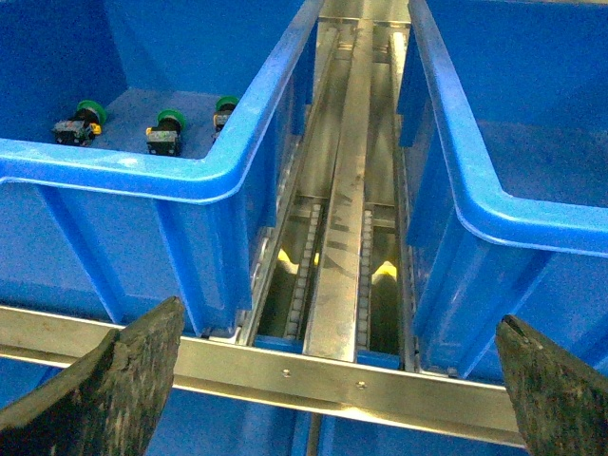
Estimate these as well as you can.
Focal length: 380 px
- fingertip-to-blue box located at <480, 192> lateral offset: 7.0 centimetres to the right
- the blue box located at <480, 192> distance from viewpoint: 16.9 centimetres
